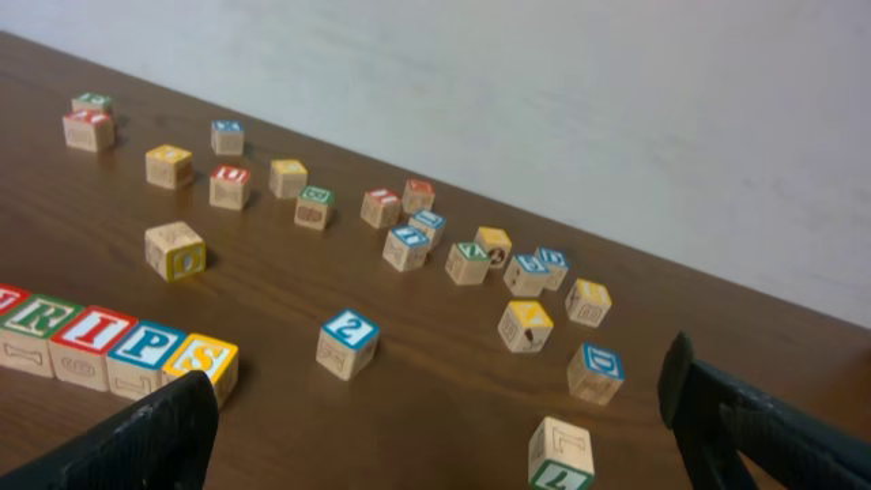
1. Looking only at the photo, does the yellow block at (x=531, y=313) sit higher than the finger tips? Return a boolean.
True
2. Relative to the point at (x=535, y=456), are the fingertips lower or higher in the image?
Higher
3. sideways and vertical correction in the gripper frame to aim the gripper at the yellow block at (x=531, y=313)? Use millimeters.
Right by 81 millimeters, then down by 134 millimeters
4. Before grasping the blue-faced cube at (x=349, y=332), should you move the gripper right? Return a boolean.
False
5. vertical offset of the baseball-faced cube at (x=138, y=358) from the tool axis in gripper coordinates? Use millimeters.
Down by 83 millimeters
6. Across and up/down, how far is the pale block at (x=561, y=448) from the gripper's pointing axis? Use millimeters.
Right by 76 millimeters, then down by 147 millimeters
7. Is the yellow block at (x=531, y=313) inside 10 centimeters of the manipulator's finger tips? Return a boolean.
False
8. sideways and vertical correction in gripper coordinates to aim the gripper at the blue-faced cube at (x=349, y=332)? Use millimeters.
Left by 55 millimeters, then down by 104 millimeters
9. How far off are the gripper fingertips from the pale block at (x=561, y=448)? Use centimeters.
20.2 centimeters
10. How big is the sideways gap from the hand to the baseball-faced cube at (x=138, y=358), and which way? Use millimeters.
Left by 158 millimeters
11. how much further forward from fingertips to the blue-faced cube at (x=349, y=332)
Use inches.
6.6 inches
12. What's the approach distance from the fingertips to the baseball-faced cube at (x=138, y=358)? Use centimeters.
11.5 centimeters
